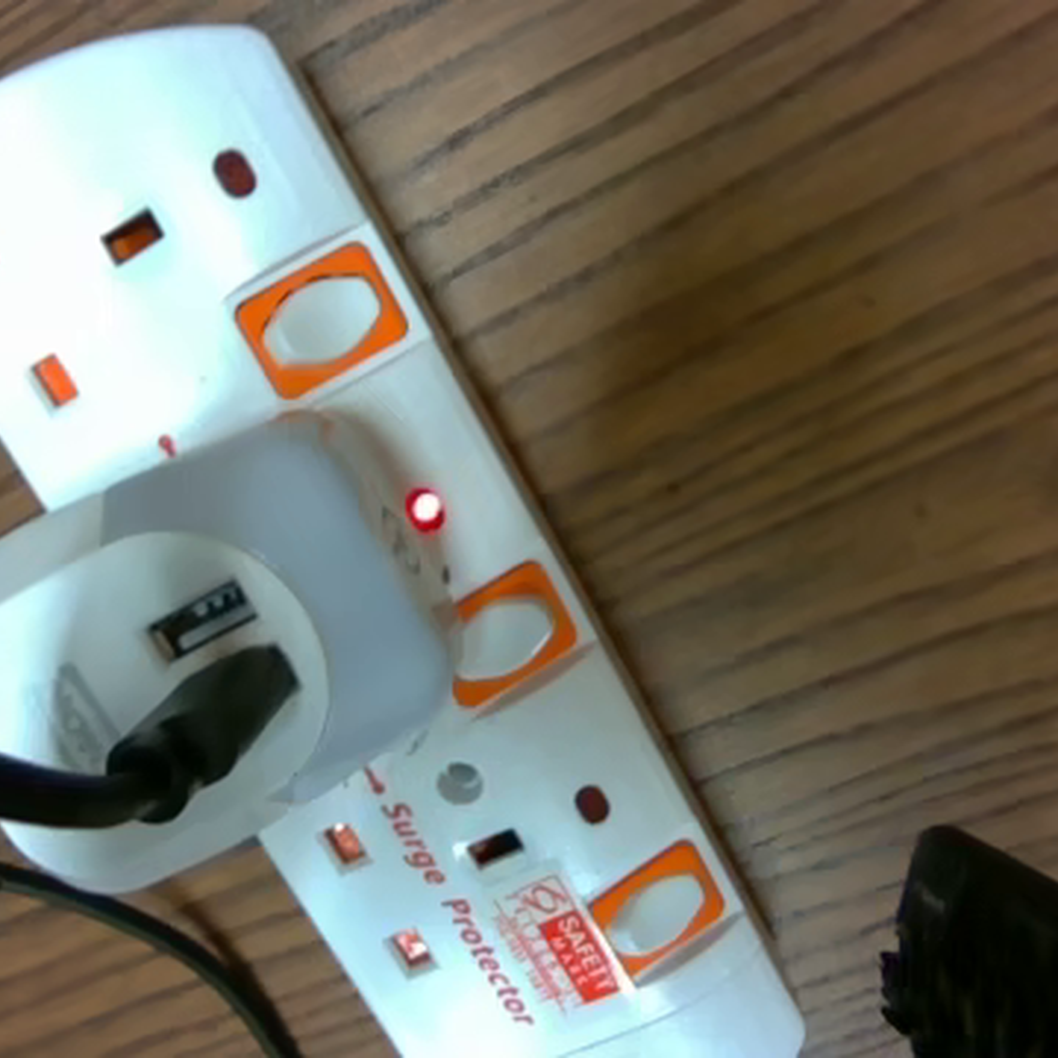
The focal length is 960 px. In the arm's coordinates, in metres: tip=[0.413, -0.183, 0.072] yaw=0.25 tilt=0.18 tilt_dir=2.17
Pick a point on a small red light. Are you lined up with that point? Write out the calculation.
Small red light: at (424, 501)
Spot straight below the gripper: (467, 660)
Offset right in the picture: about -0.007 m
Offset up in the picture: about 0.025 m
Picture right, in the arm's axes = (cos(yaw), sin(yaw)) = (cos(0.25), sin(0.25)) = (0.969, 0.247)
Picture up, in the arm's axes = (-sin(yaw), cos(yaw)) = (-0.247, 0.969)
Move = offset right * picture right + offset up * picture up = -0.007 * (0.969, 0.247) + 0.025 * (-0.247, 0.969) = (-0.013, 0.022) m
Goal = tip + move = (0.413, -0.183) + (-0.013, 0.022) = (0.400, -0.161) m
Distance to move = sqrt((-0.013)^2 + 0.022^2) = 0.026 m
Lined up (within 0.02 m)? 0.026 >= 0.02, so no
